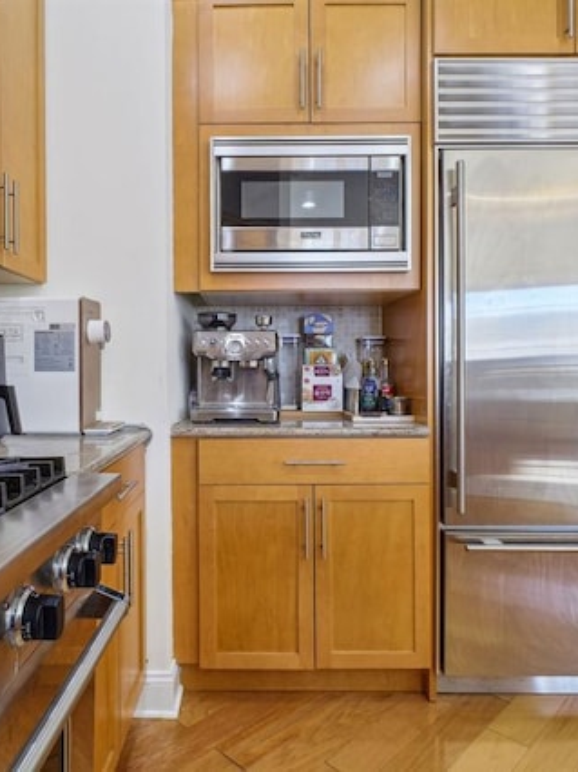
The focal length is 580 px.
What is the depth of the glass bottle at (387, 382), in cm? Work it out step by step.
Edges: (386, 357), (386, 413)
True size ≈ 21.1 cm
Apparent size = 413 − 357 = 56 px
Depth = focal length × true size / apparent size = 580 × 21.1 / 56 = 218.5 cm
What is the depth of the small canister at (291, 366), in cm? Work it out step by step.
Edges: (290, 333), (288, 409)
True size ≈ 32.1 cm
Apparent size = √((290 − 288)² + (409 − 333)²) = 76 px
Depth = focal length × true size / apparent size = 580 × 32.1 / 76 = 245.0 cm
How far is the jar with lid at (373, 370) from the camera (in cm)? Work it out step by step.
Edges: (371, 335), (375, 413)
True size ≈ 31.5 cm
Apparent size = √((375 − 371)² + (413 − 335)²) = 78 px
Depth = focal length × true size / apparent size = 580 × 31.5 / 78 = 234.2 cm
